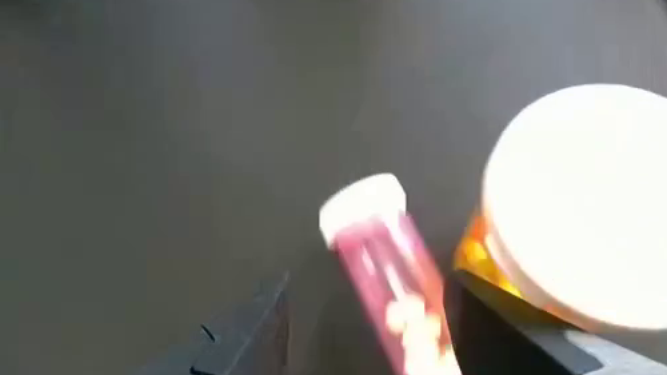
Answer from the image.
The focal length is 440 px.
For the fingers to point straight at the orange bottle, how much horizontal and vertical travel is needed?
4.2 centimetres to the right, then 3.1 centimetres up
